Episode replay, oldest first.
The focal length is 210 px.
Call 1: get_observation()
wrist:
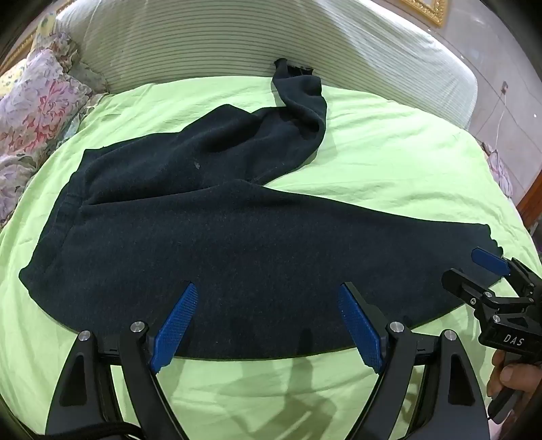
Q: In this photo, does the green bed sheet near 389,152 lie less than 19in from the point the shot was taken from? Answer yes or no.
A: Yes.
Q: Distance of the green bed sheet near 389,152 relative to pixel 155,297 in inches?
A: Roughly 14in.
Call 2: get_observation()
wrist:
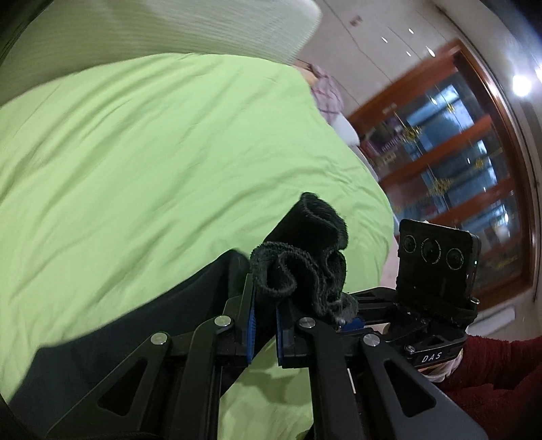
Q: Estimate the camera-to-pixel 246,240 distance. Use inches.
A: Roughly 12in.
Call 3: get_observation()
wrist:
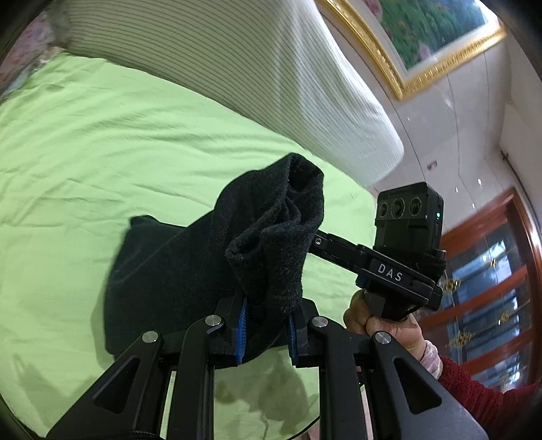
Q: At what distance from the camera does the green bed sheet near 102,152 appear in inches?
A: Roughly 9in.
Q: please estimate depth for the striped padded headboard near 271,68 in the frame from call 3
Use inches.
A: Roughly 16in.
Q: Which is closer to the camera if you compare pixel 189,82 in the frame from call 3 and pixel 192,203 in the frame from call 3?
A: Pixel 192,203 in the frame from call 3.
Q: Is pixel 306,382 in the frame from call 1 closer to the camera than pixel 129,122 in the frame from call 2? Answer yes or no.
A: Yes.
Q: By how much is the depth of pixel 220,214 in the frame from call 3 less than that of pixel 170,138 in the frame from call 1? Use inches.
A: 5in.
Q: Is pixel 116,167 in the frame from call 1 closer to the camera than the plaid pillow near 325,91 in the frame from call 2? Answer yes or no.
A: Yes.
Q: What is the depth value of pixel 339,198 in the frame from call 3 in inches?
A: Roughly 29in.
